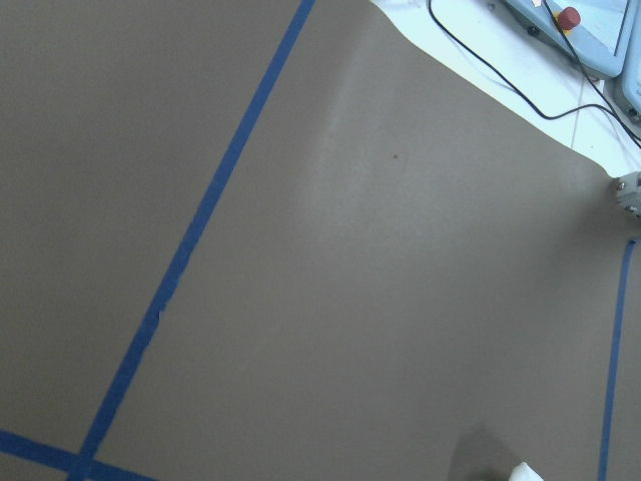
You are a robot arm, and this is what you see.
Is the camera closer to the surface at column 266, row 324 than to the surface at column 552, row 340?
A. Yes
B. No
A
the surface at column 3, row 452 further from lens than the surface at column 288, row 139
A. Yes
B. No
B
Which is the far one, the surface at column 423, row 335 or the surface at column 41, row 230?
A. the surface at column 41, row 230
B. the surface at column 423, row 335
B
